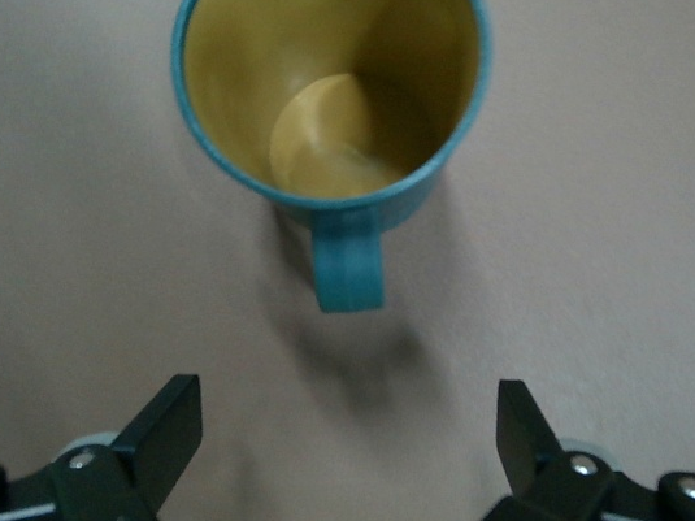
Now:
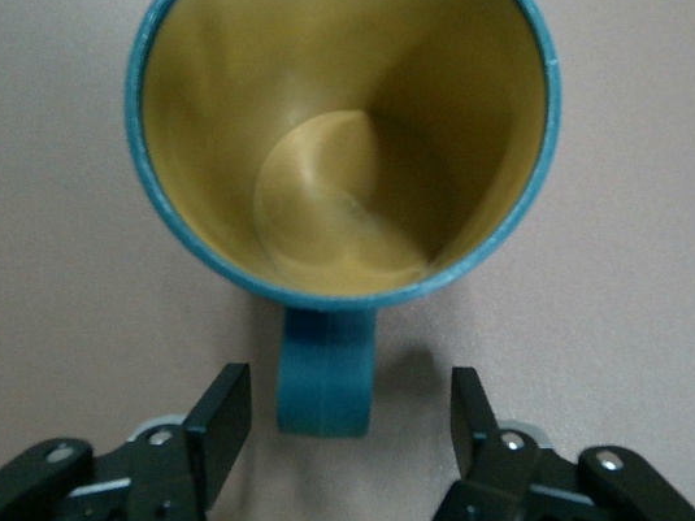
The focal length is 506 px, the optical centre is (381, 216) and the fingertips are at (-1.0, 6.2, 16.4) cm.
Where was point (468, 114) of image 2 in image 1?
[433, 60]
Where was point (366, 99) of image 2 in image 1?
[351, 62]
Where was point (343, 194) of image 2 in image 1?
[344, 144]
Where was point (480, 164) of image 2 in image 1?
[449, 100]
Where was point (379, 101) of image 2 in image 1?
[362, 63]
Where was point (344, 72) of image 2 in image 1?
[331, 41]
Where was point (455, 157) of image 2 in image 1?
[431, 100]
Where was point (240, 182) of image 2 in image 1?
[259, 144]
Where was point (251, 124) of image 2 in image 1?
[263, 93]
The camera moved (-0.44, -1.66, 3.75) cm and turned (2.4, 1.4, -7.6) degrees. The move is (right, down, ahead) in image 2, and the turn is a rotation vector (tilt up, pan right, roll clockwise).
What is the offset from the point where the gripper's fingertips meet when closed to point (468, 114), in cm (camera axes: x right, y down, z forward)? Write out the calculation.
In image 1: (433, 60)
Lens distortion: small
Without the rotation = (433, 60) rotated by (-2.4, -1.4, 7.6) degrees = (439, 91)
Disparity in x = 439 - 468 = -29 px
Pixels from centre = 439 - 381 = 58 px
Depth = (focal length * move right - pixels from centre * move ahead) / disparity = (506 * (-0.44) - 58 * 3.75) / (-29) = (-222.64 - 217.5) / (-29) = -440.14 / (-29) = 15.2 cm
Right of the camera = (x - centre x) * depth / focal length = (468 - 381) * 15.2 / 506 = 2.6 cm
Down from the camera = (y - centre y) * depth / focal length = (114 - 216) * 15.2 / 506 = -3.1 cm
From the fingertips = (right, down, depth) - fingertips = (2.6, -3.1, 15.2) - (-1.0, 6.2, 16.4) = (3.6, -9.3, -1.2) cm
If I closed now, would that point be between the fingertips? no
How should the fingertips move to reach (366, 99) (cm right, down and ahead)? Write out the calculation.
In image 1: (351, 62)
Lens distortion: small
Without the rotation = (351, 62) rotated by (-2.4, -1.4, 7.6) degrees = (358, 81)
Disparity in y = 81 - 99 = -18 px
Pixels from centre = 81 - 216 = -135 px
Depth = (focal length * move down - pixels from centre * move ahead) / disparity = (506 * (-1.66) - (-135) * 3.75) / (-18) = (-839.96 - (-506.25)) / (-18) = -333.71 / (-18) = 18.5 cm
Right of the camera = (x - centre x) * depth / focal length = (366 - 381) * 18.5 / 506 = -0.5 cm
Down from the camera = (y - centre y) * depth / focal length = (99 - 216) * 18.5 / 506 = -4.3 cm
From the fingertips = (right, down, depth) - fingertips = (-0.5, -4.3, 18.5) - (-1.0, 6.2, 16.4) = (0.5, -10.5, 2.1) cm
If I closed now, would that point be between the fingertips? no
